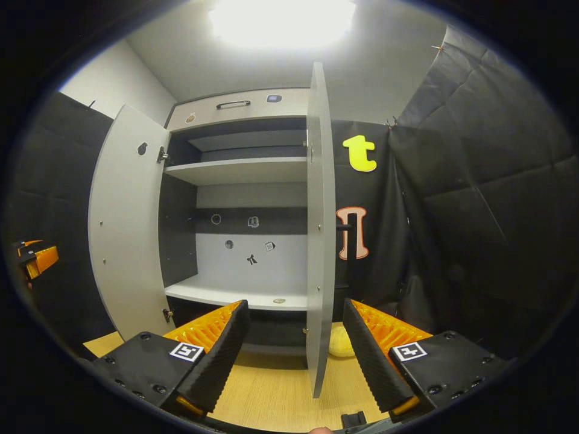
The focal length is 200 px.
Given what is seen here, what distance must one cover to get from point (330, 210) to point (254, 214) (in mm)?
617

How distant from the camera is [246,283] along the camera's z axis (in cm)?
76.9

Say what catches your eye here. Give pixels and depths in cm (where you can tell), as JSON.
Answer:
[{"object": "wooden tabletop", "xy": [272, 398]}, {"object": "shoe cabinet", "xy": [239, 172], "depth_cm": 62.4}]

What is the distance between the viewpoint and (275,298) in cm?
61.0

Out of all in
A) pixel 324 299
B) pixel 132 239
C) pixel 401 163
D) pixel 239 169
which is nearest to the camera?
pixel 324 299

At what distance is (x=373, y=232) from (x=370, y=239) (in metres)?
0.05

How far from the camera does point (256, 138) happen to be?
2.206 ft

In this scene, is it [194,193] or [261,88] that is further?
[194,193]

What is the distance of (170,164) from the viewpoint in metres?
0.57

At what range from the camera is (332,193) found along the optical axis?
21.3 centimetres

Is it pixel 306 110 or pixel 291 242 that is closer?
pixel 306 110

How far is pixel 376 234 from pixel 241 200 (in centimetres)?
77.0

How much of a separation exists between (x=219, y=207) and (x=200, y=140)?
33.4 centimetres

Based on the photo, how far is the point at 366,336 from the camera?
85 millimetres

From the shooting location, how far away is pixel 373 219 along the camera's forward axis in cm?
103.5

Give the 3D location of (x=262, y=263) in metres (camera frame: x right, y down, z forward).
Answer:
(-0.114, 0.222, 0.784)

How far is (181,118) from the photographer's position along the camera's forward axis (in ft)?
1.69

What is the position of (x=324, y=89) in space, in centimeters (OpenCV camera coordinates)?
(5.2, -22.9, 23.9)
